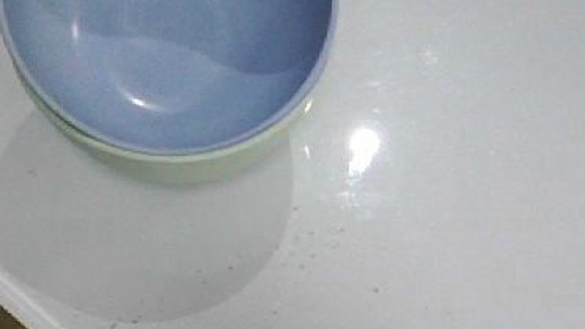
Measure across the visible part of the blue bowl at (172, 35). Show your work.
True span ≈ 12.7 cm
Opposite edges: (3, 38), (331, 38)
Apparent span = 331 − 3 = 328 px
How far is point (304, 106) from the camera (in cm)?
31.6
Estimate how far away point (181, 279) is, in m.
0.34
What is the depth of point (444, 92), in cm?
38.7
